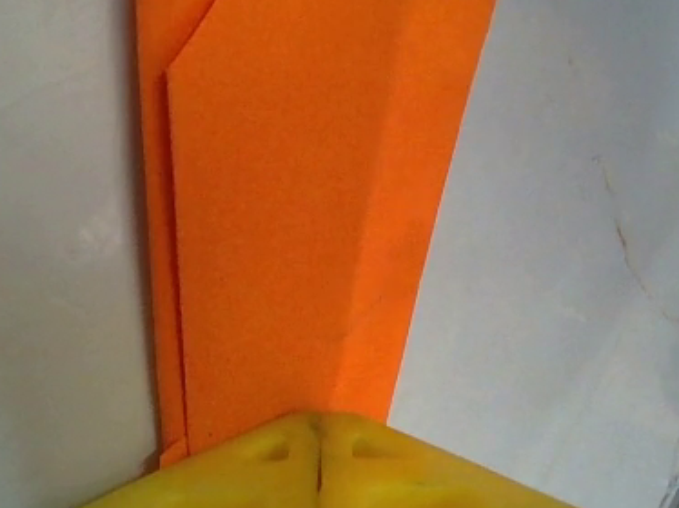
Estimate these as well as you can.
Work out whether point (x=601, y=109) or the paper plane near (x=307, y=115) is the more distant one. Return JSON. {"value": "point (x=601, y=109)"}
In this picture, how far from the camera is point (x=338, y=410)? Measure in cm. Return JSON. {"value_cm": 9.6}
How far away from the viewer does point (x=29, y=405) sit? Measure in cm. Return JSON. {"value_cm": 6.6}
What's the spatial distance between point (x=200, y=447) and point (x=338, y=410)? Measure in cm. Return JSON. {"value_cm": 2.1}
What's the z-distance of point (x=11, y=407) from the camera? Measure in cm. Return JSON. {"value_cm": 6.5}
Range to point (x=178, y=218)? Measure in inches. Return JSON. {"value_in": 2.7}
